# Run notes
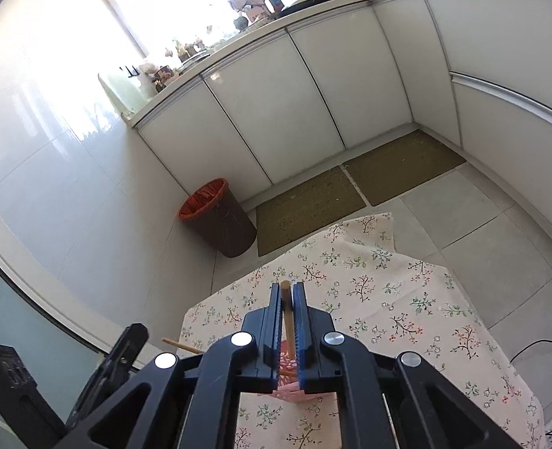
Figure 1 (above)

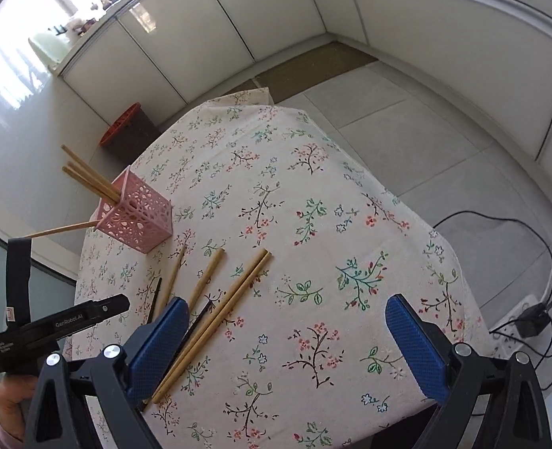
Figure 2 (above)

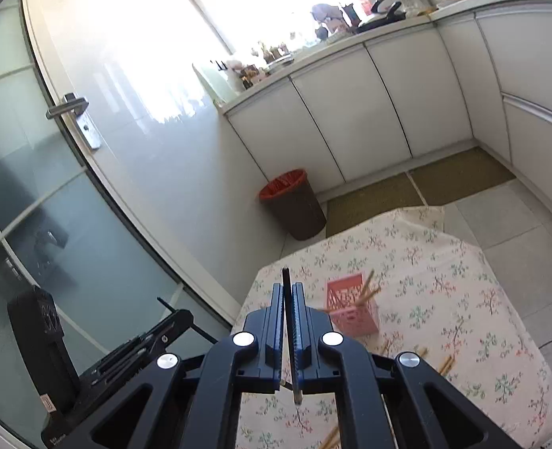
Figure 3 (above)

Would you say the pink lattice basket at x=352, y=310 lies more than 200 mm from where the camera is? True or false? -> true
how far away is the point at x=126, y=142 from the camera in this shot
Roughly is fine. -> The depth is 641 mm.
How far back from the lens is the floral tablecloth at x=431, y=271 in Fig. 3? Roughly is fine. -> It's roughly 416 mm from the lens.
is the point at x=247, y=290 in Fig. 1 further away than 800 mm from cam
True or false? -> false
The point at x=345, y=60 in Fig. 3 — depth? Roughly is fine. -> It's about 918 mm away.
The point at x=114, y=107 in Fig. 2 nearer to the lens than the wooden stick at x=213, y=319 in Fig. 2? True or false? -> false
